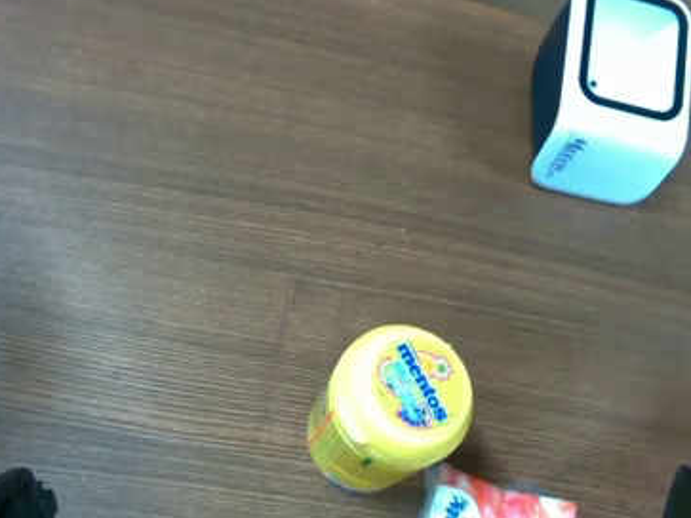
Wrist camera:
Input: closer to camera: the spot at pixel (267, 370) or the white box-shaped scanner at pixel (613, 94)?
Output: The spot at pixel (267, 370)
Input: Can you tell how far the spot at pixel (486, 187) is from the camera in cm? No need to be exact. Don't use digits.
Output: Forty-one centimetres
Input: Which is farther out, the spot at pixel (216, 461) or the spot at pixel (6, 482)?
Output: The spot at pixel (216, 461)
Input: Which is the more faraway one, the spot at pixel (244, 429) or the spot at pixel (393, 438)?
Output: The spot at pixel (244, 429)
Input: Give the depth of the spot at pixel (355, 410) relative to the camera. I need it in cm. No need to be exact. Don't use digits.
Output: Twenty-three centimetres
